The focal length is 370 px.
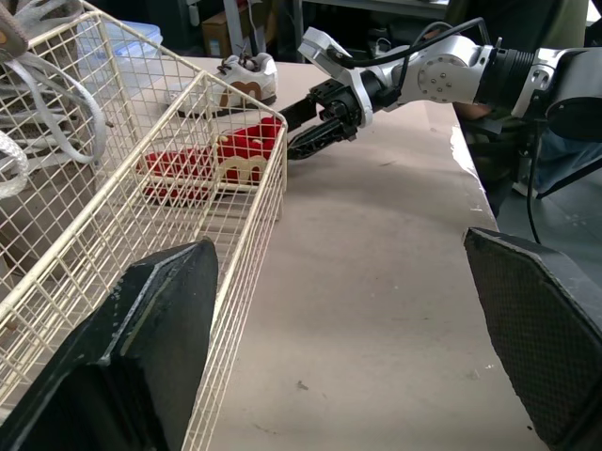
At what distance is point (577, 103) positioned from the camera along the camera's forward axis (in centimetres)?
30.7

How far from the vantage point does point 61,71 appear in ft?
0.719

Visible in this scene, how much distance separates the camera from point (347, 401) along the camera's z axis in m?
0.255

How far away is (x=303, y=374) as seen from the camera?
0.882ft

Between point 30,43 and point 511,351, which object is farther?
point 30,43

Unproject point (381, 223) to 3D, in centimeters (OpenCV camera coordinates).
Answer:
(8.2, 0.1, 38.9)

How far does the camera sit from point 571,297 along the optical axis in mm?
62

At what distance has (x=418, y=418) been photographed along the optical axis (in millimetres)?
249

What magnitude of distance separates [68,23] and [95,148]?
0.281 ft

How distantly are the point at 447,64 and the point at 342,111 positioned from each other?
109 millimetres

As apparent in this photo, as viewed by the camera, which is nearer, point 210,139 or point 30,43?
point 30,43

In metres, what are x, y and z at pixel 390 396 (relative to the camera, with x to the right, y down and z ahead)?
(0.062, 0.122, 0.259)

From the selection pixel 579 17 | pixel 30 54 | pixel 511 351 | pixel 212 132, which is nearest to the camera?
pixel 511 351

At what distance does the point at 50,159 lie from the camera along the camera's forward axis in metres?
0.243

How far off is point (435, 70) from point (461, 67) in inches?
0.93

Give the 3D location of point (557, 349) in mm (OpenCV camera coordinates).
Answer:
(45, 22, 64)

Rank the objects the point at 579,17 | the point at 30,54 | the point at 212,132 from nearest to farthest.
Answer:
the point at 30,54, the point at 212,132, the point at 579,17

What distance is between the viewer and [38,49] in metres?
0.230

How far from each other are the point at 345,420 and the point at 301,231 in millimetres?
182

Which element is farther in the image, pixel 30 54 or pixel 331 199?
pixel 331 199

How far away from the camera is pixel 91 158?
0.245 meters

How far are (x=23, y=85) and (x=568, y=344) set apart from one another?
0.915 ft

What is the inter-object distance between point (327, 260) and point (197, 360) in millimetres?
274
